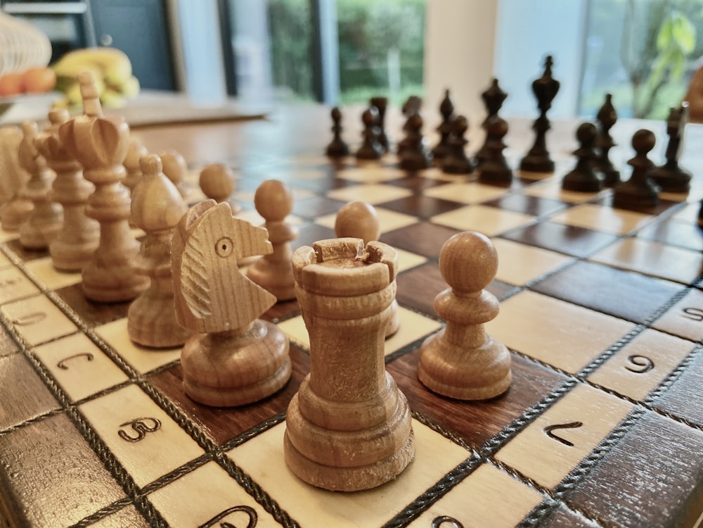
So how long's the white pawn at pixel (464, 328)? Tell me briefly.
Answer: About 4.3 centimeters, I think.
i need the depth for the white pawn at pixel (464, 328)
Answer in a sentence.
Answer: The camera is 21.0 centimeters from the white pawn at pixel (464, 328).
